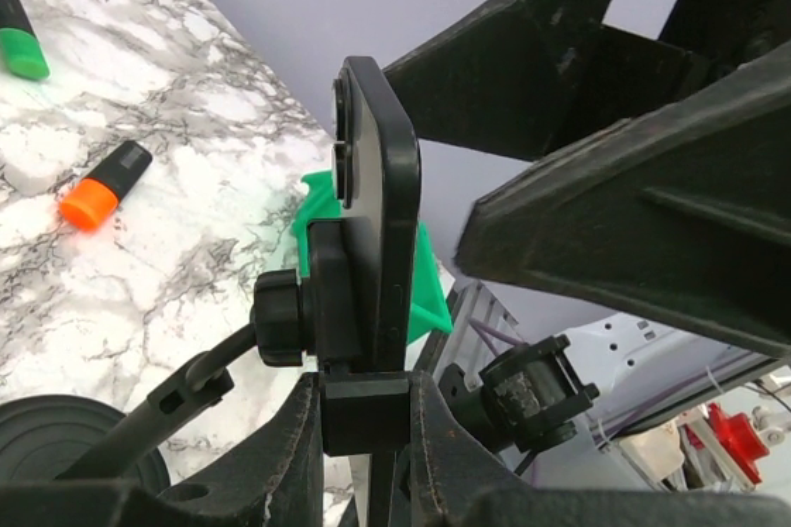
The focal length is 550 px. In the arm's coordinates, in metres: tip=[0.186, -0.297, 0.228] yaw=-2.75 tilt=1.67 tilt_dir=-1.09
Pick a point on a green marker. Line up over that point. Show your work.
Green marker: pixel (17, 41)
Where the gripper would land: (371, 386)
Offset right in the picture ≈ -0.195 m
Offset up in the picture ≈ 0.330 m
Picture right, in the arm's axes = (cos(yaw), sin(yaw)) = (cos(-2.75), sin(-2.75)) = (-0.924, -0.382)
Picture up, in the arm's axes = (-sin(yaw), cos(yaw)) = (0.382, -0.924)
Move = offset right × picture right + offset up × picture up = -0.195 × (-0.924, -0.382) + 0.330 × (0.382, -0.924) = (0.306, -0.230) m
Target = tip + move = (0.186, -0.297) + (0.306, -0.230) = (0.492, -0.527) m
Distance to move = √(0.306² + (-0.230)²) = 0.383 m
Lined up already (within 0.02 m)? 0.383 ≥ 0.02, so no
